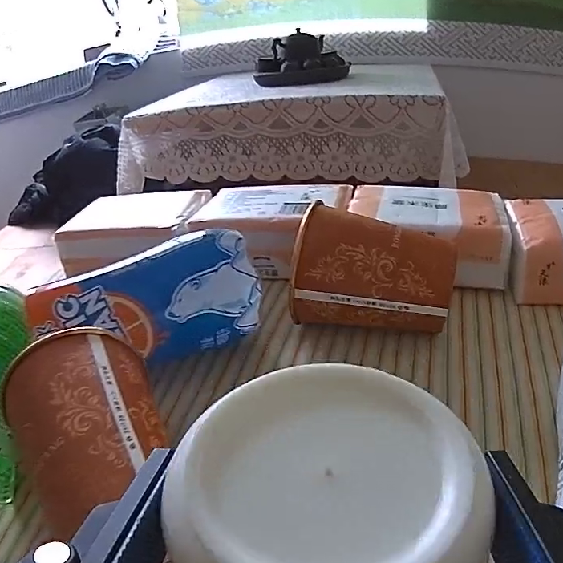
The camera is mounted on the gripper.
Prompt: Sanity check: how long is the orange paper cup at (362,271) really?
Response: 86 millimeters.

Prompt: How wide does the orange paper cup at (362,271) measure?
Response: 59 millimeters.

